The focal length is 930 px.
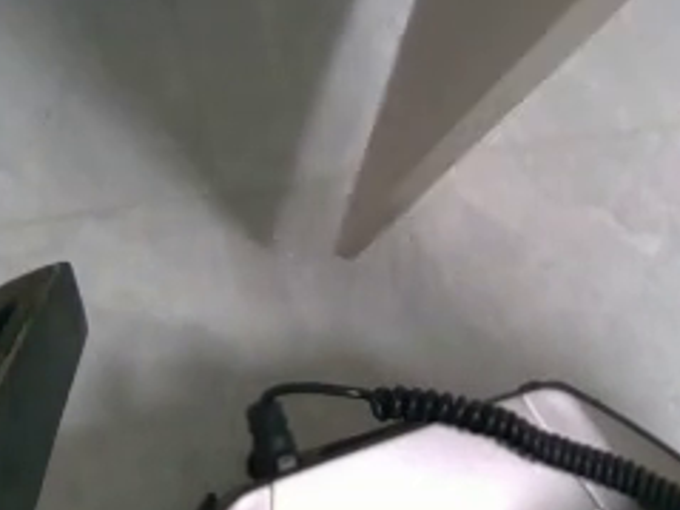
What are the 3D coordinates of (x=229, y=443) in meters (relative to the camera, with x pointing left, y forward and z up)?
(0.095, 0.770, -0.159)

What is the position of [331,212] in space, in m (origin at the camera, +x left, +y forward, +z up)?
(0.009, 0.853, 0.038)

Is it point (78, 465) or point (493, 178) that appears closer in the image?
point (78, 465)

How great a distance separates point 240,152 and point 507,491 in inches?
16.96

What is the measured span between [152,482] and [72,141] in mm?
297

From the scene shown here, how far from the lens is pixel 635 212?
95.7cm

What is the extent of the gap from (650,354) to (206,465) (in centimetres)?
45.6

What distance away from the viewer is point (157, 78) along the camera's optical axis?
84.0cm

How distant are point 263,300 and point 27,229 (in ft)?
0.67

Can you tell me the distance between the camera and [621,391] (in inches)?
35.17

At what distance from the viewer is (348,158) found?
2.861 feet

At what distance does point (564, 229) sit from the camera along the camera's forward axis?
36.38 inches

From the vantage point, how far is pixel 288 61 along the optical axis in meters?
0.88

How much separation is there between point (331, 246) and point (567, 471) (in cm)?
36.2

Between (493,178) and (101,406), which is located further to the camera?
(493,178)

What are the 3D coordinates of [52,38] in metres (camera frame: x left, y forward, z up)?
(0.250, 0.820, 0.186)

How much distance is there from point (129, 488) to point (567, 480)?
36.8 centimetres

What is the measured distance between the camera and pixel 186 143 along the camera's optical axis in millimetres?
832

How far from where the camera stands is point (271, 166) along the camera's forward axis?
84.9 cm

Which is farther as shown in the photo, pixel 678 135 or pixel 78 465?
pixel 678 135

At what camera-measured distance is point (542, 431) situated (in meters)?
0.54
